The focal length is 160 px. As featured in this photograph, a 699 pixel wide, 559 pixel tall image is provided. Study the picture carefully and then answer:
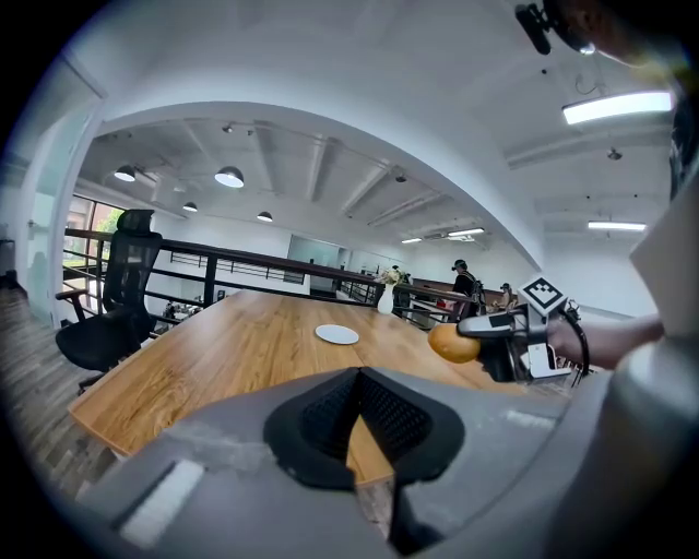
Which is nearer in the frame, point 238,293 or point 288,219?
point 238,293

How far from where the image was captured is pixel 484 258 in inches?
168.29

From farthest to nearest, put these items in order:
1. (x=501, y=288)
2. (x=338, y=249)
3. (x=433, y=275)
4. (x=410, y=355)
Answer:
(x=338, y=249) → (x=433, y=275) → (x=501, y=288) → (x=410, y=355)

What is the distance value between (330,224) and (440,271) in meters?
4.350

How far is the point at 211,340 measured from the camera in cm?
33.1

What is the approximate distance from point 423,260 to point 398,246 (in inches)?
42.63

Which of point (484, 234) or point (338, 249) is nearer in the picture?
point (484, 234)

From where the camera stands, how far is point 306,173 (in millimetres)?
4299

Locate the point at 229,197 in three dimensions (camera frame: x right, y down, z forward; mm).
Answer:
(-4457, -3089, 4862)

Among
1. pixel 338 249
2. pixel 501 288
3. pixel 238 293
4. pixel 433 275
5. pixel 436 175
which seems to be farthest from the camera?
pixel 338 249

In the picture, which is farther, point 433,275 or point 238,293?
point 433,275

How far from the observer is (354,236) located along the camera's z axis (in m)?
6.232

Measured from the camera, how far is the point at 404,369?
42.4 centimetres

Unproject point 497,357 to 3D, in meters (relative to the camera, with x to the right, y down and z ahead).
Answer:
(0.242, 0.127, 0.206)

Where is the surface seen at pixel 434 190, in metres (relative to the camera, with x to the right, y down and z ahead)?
(1.996, -2.195, 3.455)

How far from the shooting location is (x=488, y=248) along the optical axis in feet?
13.863

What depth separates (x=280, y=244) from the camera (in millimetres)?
5630

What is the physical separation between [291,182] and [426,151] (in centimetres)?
489.1

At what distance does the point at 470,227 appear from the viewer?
13.234 feet

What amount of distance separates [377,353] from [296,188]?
20.207 ft

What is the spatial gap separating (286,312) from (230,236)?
242.79 inches

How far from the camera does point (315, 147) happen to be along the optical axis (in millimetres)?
3216

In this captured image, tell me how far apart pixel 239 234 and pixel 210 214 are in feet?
4.710
